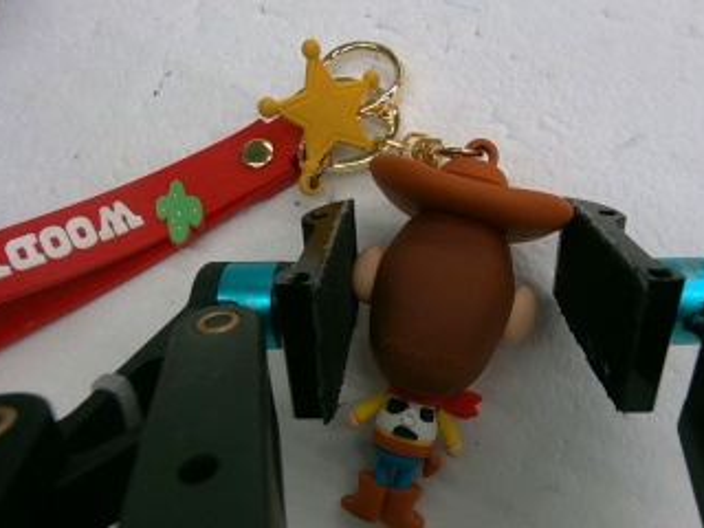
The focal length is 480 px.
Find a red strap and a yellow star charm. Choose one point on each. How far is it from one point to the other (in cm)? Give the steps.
Red strap: at (42, 265), depth ~ 9.9 cm
Yellow star charm: at (322, 108), depth ~ 11.0 cm
Gap across the image ~ 6.7 cm
Depth gap = 11.0 - 9.9 = 1.1 cm
Total distance = sqrt(gap across the image**2 + depth gap**2) = sqrt(6.7**2 + 1.1**2) = 6.8 cm
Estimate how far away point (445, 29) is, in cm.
13.2
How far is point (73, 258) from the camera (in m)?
0.101
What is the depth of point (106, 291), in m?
0.107
